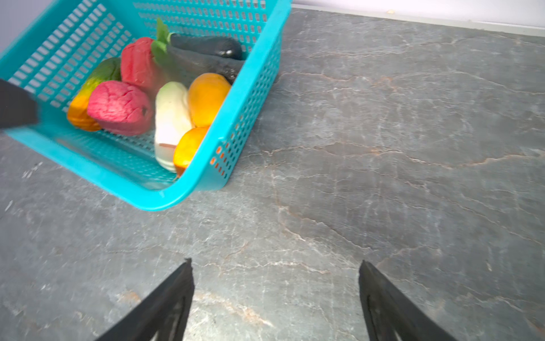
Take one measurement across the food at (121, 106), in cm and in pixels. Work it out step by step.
True span ≈ 6.5 cm
Opposite edges: (115, 133), (127, 83)
Span in pixels = √((127 − 115)² + (133 − 83)²) = 51 px
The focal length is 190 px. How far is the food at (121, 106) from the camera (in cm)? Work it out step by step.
Depth = focal length × true span / span in pixels = 190 × 6.5 / 51 = 24.2 cm
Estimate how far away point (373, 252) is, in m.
0.187
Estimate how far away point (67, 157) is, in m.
0.156
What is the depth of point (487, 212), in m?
0.182
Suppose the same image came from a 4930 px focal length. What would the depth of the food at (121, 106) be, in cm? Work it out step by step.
Depth = focal length × true span / span in pixels = 4930 × 6.5 / 51 = 628.3 cm
